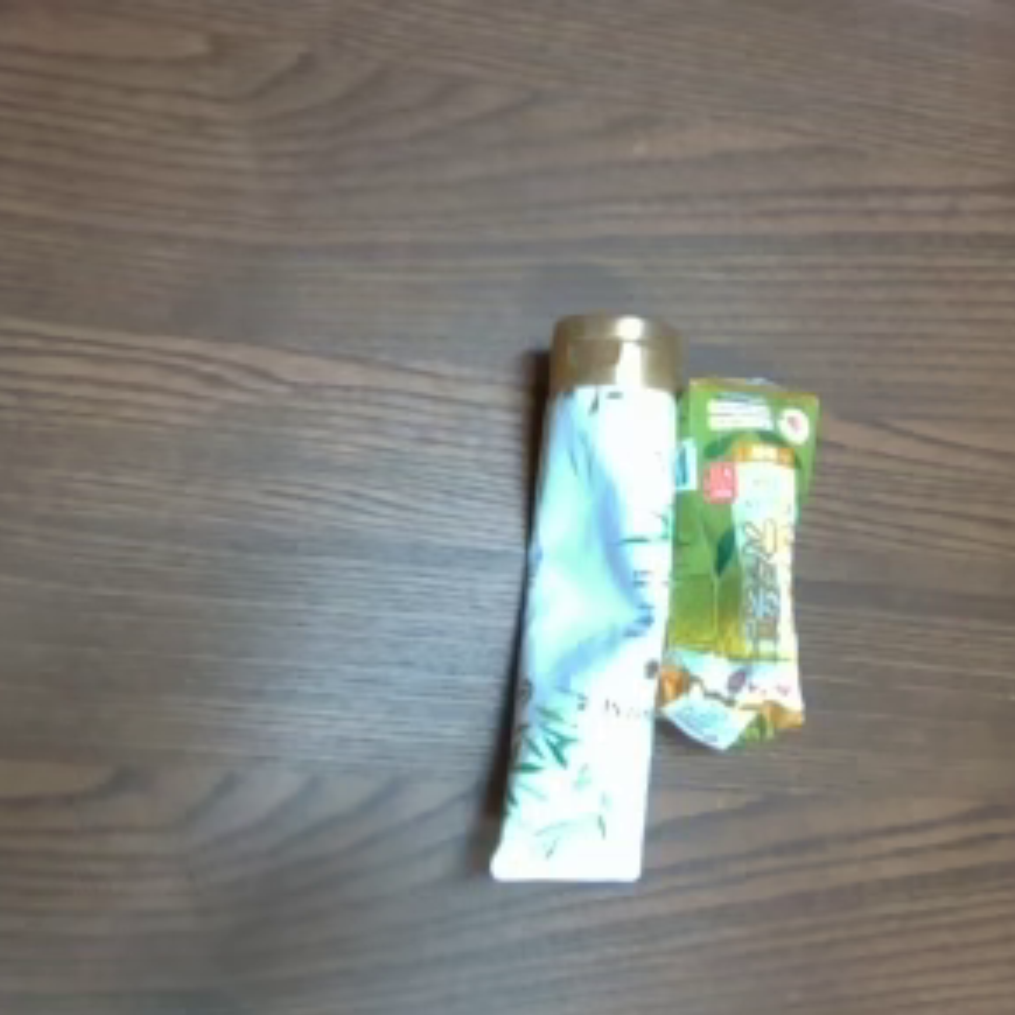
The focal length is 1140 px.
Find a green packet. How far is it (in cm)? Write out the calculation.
Location: (743, 418)
Edges: (728, 748), (746, 384)
Apparent size = √((746 − 728)² + (748 − 384)²) = 364 px
Real size ≈ 13.9 cm
Depth = focal length × real size ÷ apparent size = 1140 × 13.9 ÷ 364 = 43.5 cm
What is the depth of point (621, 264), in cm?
47.2
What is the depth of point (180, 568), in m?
0.426
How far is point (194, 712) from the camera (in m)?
0.423
